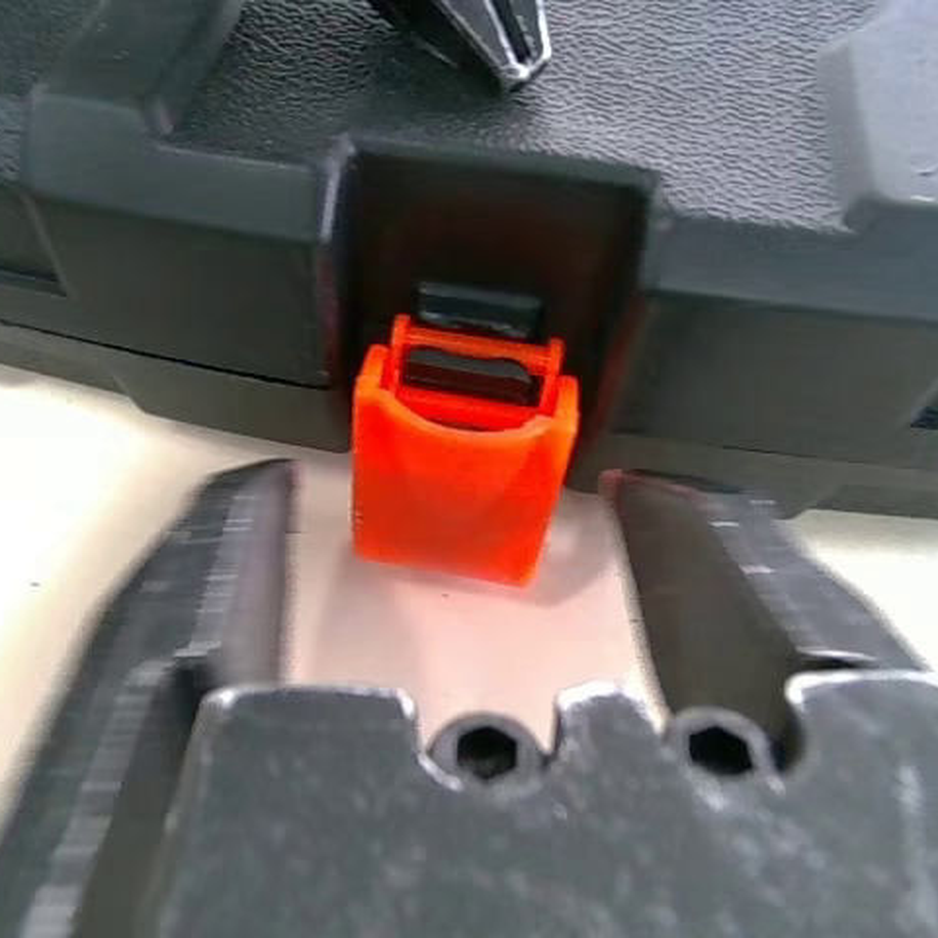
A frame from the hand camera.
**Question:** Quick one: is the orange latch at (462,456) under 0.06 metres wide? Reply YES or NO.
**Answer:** YES

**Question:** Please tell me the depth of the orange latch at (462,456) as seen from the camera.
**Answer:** Roughly 100 millimetres

